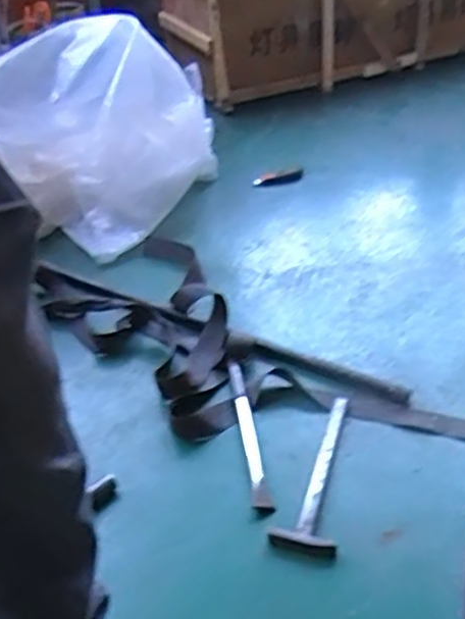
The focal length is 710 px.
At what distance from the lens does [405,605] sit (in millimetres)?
876

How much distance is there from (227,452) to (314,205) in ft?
3.103

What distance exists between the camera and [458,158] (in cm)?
212.6

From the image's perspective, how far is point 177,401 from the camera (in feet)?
3.866

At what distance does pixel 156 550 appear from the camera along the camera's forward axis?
1.006 m

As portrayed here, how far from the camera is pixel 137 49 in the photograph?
1817 millimetres

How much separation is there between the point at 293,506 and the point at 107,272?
0.800m

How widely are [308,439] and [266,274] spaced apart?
20.56 inches

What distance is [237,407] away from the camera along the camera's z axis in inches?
46.63

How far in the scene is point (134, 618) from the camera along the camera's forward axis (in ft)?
3.040

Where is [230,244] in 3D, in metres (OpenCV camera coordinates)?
(-0.004, -0.158, 1.733)

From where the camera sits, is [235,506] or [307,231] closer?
[235,506]

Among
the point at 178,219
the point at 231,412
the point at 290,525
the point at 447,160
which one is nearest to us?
the point at 290,525

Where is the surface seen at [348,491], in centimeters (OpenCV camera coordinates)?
(17.3, 27.1, 104.0)

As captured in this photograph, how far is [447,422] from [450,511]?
19.8 cm

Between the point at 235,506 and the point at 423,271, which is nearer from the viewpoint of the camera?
the point at 235,506

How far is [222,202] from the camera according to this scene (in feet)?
6.249

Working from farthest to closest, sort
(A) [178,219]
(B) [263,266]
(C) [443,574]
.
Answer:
(A) [178,219] → (B) [263,266] → (C) [443,574]

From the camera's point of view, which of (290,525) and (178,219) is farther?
(178,219)

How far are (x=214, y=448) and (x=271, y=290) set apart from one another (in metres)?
0.500

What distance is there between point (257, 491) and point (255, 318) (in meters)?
0.459

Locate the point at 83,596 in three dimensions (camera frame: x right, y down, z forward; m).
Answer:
(-0.151, 0.290, 0.702)

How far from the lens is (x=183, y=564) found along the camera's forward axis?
0.989 metres
